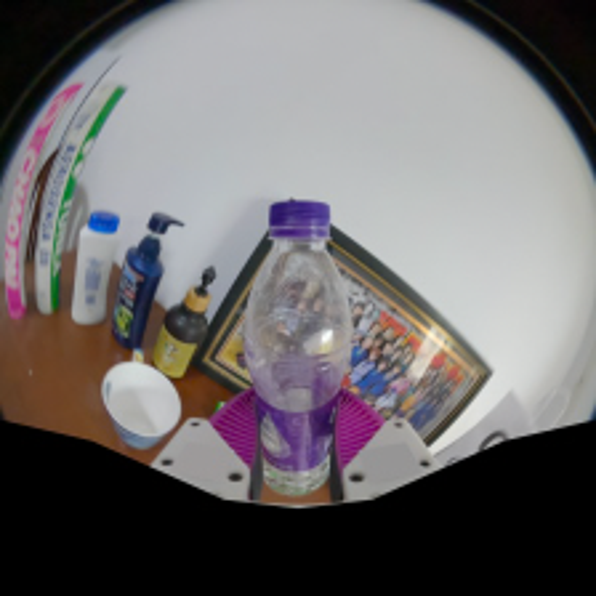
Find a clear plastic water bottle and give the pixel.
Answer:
(296, 333)

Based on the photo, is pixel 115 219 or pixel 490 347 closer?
pixel 115 219

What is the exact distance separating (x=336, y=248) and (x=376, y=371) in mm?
237

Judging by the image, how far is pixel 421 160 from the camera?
349 millimetres

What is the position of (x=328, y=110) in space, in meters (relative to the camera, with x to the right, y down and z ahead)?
(0.056, -0.357, 0.334)

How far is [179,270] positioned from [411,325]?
0.475 m

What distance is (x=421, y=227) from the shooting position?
38.6 cm

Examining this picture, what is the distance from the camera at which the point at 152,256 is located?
0.280 m

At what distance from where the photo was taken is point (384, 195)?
0.376 meters

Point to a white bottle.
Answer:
(99, 270)

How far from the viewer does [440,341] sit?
0.399 meters

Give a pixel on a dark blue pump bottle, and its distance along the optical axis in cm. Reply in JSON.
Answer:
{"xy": [147, 275], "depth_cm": 27.1}

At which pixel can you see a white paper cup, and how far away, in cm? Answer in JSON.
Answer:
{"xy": [142, 403], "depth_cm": 22.1}

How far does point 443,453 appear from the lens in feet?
1.103

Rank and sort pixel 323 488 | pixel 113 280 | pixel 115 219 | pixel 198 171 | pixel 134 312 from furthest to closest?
pixel 113 280 > pixel 198 171 > pixel 323 488 > pixel 134 312 > pixel 115 219

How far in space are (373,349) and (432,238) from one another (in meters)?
0.245

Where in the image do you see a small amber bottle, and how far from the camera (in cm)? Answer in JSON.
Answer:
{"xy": [179, 333], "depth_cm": 29.8}

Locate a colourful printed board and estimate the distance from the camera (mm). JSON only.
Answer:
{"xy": [400, 341], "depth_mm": 399}

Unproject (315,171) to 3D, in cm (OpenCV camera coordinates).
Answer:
(2.8, -22.4, 37.4)

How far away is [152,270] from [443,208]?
0.517 meters

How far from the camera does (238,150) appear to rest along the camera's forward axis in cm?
36.8

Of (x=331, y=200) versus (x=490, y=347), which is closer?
(x=331, y=200)

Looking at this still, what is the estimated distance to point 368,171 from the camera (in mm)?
366
